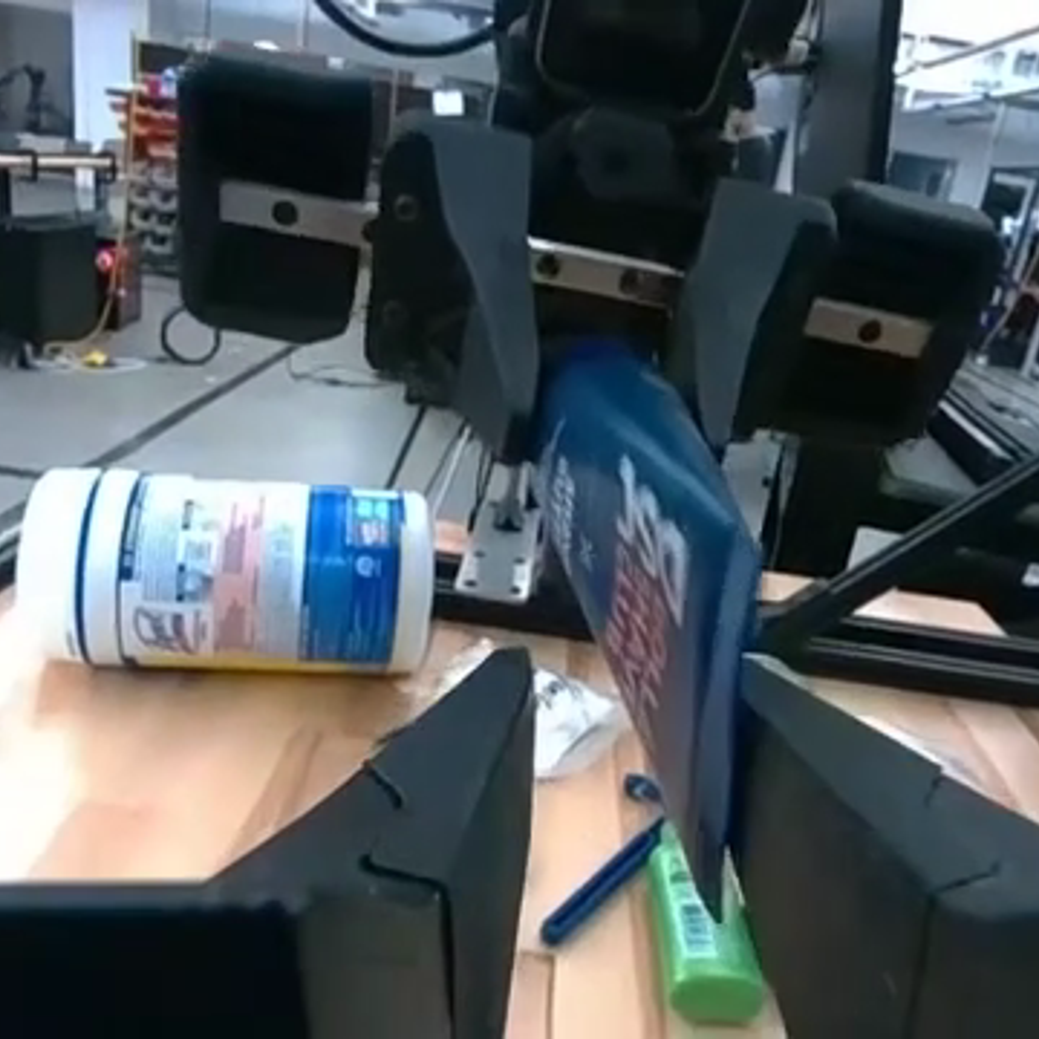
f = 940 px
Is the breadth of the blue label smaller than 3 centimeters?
no

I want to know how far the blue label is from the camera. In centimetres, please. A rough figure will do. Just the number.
50

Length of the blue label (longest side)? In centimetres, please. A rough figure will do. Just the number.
10

